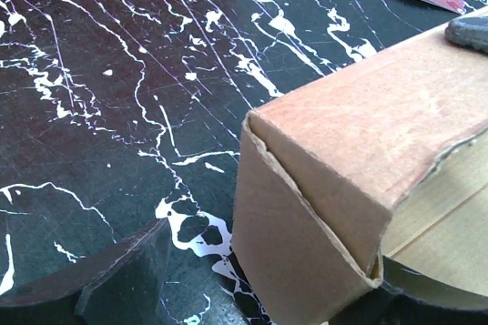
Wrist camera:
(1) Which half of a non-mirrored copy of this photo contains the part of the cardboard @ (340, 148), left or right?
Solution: right
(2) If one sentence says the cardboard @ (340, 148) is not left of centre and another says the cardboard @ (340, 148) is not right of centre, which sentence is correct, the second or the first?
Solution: the first
